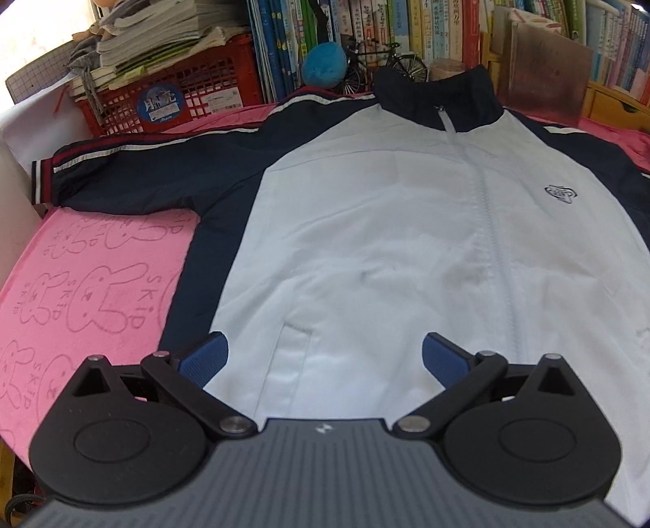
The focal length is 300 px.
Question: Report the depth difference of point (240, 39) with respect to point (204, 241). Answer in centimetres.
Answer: About 10.0 cm.

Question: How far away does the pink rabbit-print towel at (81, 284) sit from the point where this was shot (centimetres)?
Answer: About 24.0 cm.

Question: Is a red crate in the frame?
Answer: Yes.

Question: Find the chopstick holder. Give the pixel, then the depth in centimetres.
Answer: Not visible.

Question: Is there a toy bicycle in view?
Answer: Yes.

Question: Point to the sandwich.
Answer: Sandwich not visible.

